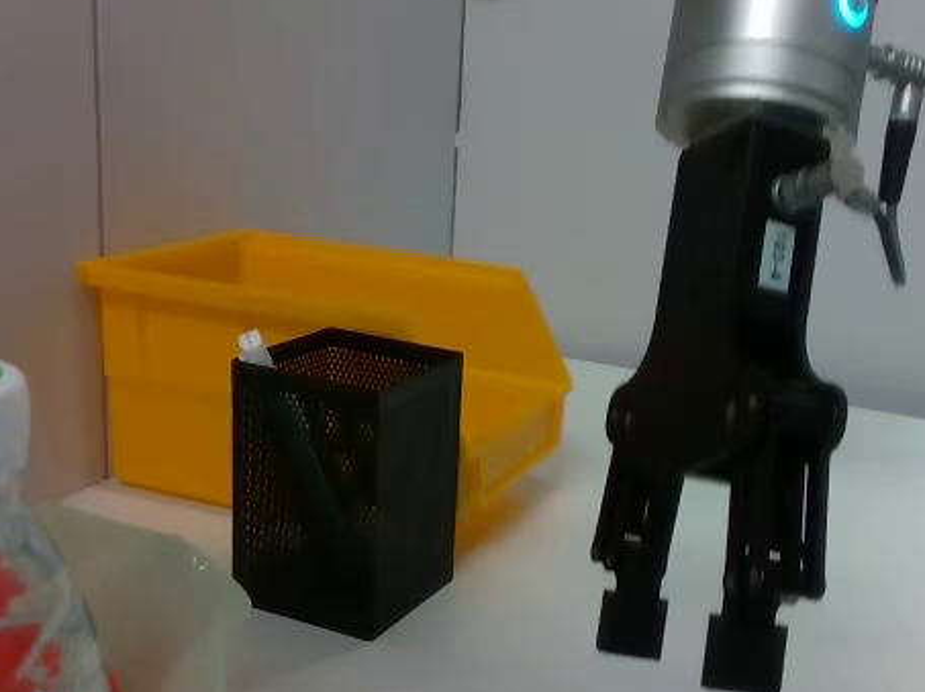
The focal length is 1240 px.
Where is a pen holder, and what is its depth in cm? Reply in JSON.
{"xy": [346, 484], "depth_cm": 49.8}
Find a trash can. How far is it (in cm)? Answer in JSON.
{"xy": [311, 321], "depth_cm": 58.1}
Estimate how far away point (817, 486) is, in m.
0.344
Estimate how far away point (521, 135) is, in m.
0.978
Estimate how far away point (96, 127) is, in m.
0.623
